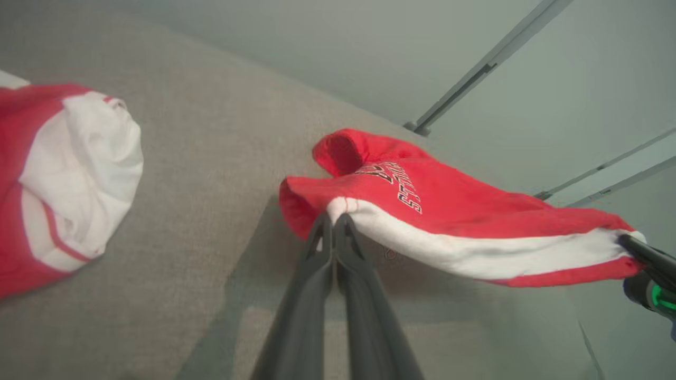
how far is pixel column 233, row 318 from pixel column 190, row 231 in real life
Answer:
about 7.4 cm
Depth of pixel column 190, row 231 from the viewer?
Answer:
about 20.0 cm
Can you measure pixel column 272, row 218 to pixel column 148, row 133?
Answer:
about 13.0 cm
Between pixel column 403, row 281 and pixel column 102, row 28, how far is it?
Answer:
about 42.7 cm
Determine whether pixel column 403, row 281 or pixel column 148, row 133 is closer to the camera.
Answer:
pixel column 148, row 133
Which sits in front relative to the camera, pixel column 102, row 28 or pixel column 233, row 318?
Answer:
pixel column 233, row 318
How far does the camera sit from pixel column 272, row 218?
Answer:
about 24.5 cm
